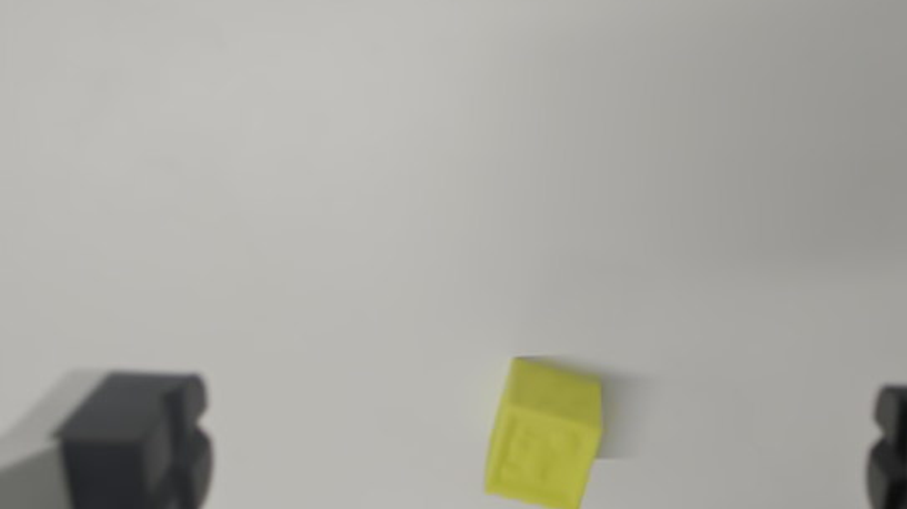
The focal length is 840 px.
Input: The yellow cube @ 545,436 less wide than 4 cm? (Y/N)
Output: N
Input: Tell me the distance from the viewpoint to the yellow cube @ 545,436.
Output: about 0.456 m
